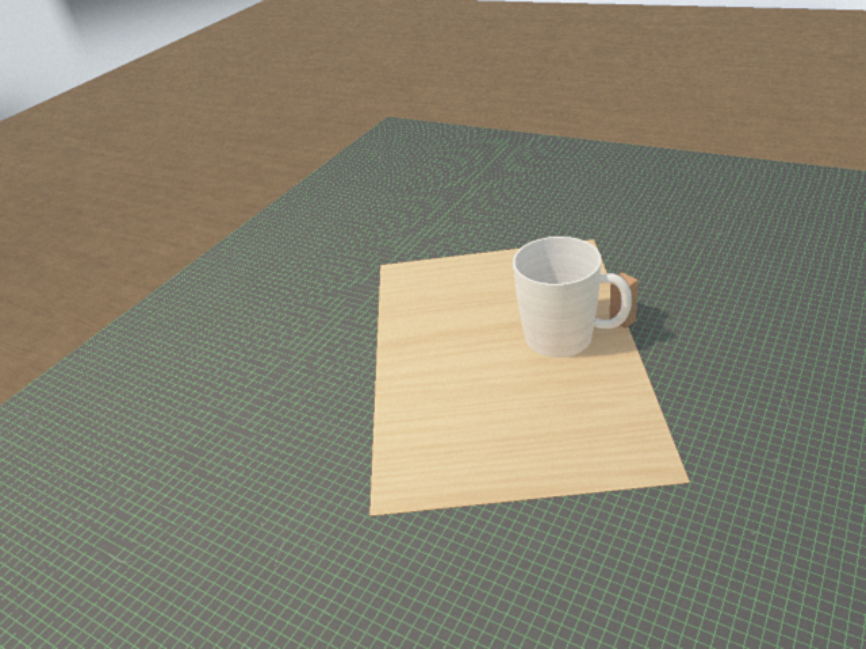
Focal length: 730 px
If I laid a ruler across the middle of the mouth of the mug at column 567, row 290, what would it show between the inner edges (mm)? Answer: 90
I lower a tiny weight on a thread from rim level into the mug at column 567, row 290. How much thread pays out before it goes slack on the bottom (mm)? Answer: 103
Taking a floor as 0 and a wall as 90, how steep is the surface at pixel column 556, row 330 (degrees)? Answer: 84
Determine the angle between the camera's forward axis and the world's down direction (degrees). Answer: 52
